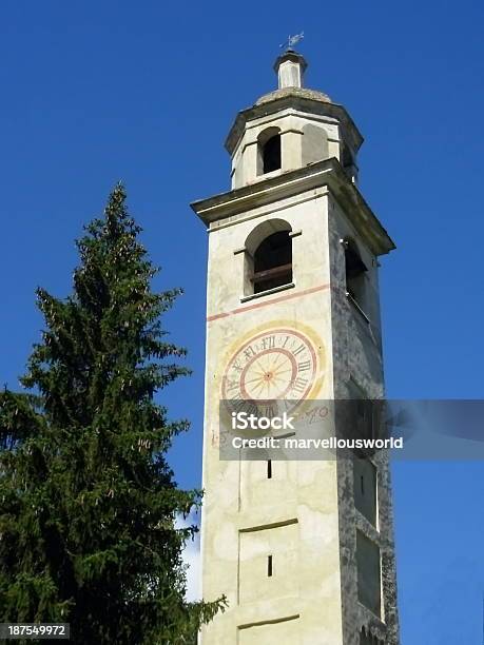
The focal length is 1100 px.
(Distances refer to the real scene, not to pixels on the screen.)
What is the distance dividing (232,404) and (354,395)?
2.34 meters

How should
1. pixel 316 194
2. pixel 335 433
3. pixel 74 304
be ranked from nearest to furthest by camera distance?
pixel 74 304 < pixel 335 433 < pixel 316 194

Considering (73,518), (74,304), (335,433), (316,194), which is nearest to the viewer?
(73,518)

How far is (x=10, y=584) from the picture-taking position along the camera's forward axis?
12594 mm

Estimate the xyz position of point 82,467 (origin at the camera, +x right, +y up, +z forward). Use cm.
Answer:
(-195, -178, 1347)

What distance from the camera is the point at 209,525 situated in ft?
63.7

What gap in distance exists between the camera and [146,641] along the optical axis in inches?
512

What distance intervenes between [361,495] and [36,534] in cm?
825

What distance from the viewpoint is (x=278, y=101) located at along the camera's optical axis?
25.1 metres

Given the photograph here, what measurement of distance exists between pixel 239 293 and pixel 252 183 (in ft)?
8.85

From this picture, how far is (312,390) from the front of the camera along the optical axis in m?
20.1

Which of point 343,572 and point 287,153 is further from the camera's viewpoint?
point 287,153

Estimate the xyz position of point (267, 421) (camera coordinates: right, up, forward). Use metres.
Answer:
(0.46, -1.80, 20.09)

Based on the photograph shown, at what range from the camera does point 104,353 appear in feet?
50.0

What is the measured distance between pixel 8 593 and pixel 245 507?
298 inches

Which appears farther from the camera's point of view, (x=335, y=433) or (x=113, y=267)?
(x=335, y=433)

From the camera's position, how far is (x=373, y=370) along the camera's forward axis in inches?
882

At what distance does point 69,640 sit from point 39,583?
2.86ft

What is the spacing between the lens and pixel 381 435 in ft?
69.1

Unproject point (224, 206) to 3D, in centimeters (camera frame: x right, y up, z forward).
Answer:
(-39, 254, 2397)

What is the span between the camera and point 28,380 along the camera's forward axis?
48.2 ft

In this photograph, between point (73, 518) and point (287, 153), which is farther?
point (287, 153)

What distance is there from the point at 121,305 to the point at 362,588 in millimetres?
6497
